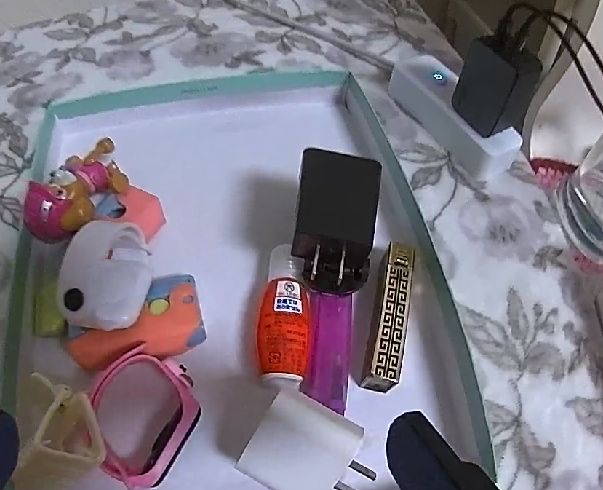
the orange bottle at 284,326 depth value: 21 centimeters.
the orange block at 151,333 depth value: 20 centimeters.
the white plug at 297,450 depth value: 17 centimeters.
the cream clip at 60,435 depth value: 16 centimeters.
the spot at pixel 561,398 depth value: 23 centimeters.
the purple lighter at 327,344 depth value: 22 centimeters.
